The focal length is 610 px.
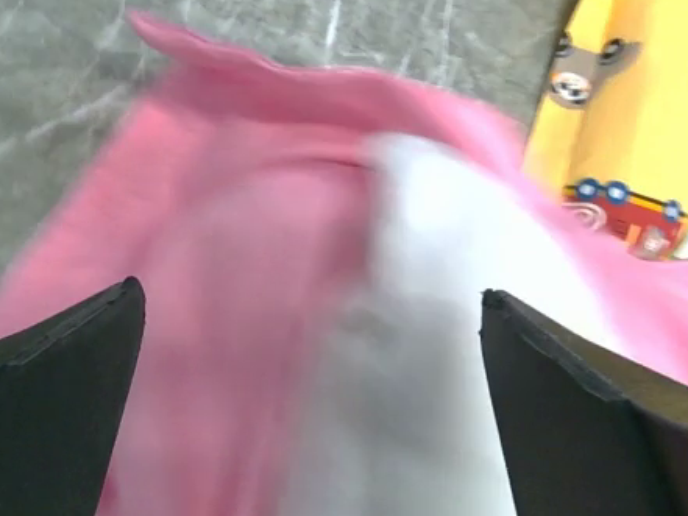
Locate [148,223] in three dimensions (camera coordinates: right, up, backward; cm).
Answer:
(-8.7, 1.6, -27.2)

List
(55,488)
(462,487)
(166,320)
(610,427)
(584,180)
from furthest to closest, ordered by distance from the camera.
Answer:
1. (584,180)
2. (166,320)
3. (462,487)
4. (55,488)
5. (610,427)

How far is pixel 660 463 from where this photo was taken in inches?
2.73

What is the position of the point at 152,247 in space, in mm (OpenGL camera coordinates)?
(-83, 5, -262)

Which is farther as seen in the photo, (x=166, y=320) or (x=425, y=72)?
(x=425, y=72)

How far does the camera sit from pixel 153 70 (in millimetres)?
293

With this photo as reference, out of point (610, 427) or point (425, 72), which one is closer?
point (610, 427)

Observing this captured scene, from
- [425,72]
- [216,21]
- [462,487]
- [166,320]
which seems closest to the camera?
[462,487]

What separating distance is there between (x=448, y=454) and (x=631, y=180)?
13.75 inches

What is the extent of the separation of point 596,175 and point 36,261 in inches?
15.29

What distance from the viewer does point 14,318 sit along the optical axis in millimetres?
256

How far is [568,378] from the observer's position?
0.096 metres

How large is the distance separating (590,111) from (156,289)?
38.1 cm

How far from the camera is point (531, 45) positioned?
1.601 feet

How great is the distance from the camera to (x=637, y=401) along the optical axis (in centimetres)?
8.2

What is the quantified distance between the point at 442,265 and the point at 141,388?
0.126m

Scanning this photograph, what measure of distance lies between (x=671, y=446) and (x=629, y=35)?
492mm

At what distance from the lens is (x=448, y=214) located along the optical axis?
0.664 feet

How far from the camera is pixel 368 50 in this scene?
379 mm

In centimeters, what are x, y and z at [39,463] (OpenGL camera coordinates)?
(-5.0, -3.4, -10.1)

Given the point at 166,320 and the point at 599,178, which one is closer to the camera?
the point at 166,320

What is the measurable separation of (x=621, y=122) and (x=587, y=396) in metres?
0.433

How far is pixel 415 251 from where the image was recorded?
19.7 centimetres
